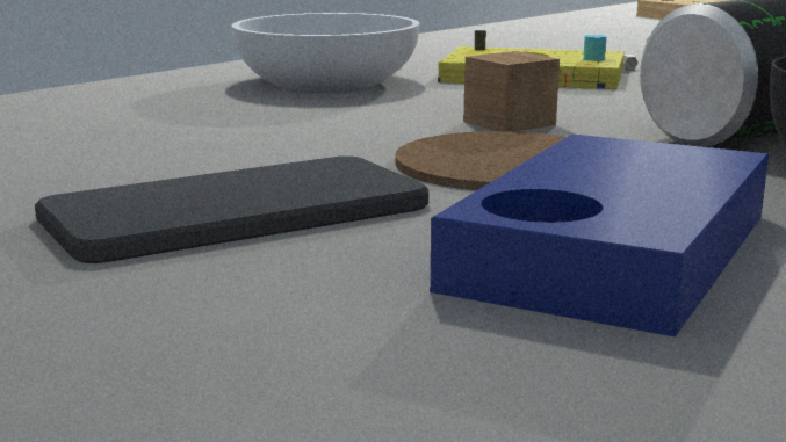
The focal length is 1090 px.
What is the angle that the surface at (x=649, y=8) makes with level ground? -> around 90 deg
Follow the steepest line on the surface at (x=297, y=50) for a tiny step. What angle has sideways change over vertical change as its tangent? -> around 10 deg
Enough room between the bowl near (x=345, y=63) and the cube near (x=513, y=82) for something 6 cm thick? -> yes
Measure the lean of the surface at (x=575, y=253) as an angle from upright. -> around 0 deg
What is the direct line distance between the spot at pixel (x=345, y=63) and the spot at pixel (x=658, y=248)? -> around 36 cm
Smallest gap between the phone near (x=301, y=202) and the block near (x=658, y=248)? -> around 4 cm
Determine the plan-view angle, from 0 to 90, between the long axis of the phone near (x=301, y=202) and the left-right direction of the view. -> around 30 deg
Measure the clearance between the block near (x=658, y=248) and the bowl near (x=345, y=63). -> around 22 cm
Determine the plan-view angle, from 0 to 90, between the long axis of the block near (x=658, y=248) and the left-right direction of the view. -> around 63 deg
